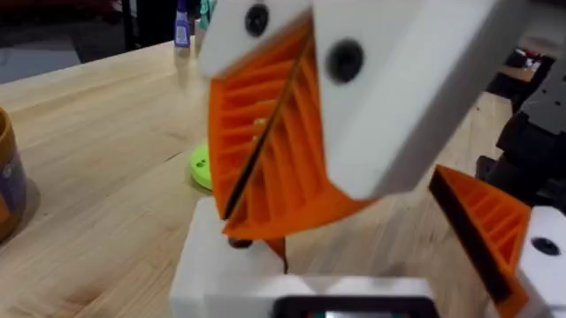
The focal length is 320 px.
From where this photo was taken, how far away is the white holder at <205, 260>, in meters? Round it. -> about 0.11 m
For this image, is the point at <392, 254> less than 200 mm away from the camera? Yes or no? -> no
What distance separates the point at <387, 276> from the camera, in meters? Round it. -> about 0.34 m
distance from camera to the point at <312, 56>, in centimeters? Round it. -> about 11 cm
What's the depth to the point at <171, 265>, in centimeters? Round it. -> about 31 cm
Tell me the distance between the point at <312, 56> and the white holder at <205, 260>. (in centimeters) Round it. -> about 8 cm
